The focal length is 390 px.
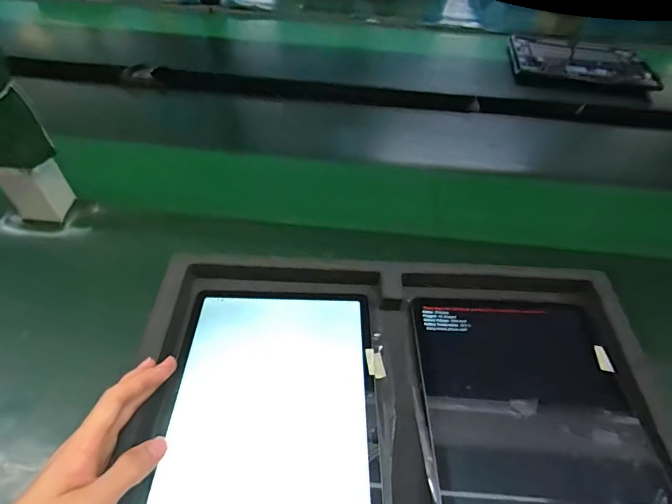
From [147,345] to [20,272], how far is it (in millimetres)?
197

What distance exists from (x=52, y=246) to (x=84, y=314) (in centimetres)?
9.3

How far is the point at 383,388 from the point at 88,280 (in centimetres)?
32.4

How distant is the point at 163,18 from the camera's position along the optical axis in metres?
0.978

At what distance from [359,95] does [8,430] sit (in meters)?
0.678

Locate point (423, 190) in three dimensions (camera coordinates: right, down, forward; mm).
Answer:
(121, -86, 544)

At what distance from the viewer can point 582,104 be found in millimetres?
653

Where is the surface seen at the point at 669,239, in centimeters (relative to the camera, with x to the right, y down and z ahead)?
(40.0, -1.5, 47.8)

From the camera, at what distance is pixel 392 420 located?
309 mm

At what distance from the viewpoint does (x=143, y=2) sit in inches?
37.47

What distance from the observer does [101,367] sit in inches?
14.48

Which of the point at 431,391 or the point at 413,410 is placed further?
the point at 431,391

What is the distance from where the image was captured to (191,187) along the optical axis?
1.668 feet

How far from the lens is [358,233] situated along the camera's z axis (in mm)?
452

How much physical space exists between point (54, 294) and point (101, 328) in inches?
2.50

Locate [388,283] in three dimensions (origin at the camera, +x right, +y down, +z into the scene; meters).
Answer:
(0.049, 0.030, 0.374)

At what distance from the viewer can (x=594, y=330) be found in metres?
0.360

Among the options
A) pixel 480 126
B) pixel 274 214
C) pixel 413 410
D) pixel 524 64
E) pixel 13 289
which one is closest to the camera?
pixel 413 410

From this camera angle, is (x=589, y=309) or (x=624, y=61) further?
(x=624, y=61)

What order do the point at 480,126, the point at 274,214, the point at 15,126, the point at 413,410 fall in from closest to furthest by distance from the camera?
the point at 413,410, the point at 15,126, the point at 274,214, the point at 480,126

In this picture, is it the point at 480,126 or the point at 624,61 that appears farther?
the point at 624,61

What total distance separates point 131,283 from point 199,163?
0.179 m

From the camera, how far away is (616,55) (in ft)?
2.597
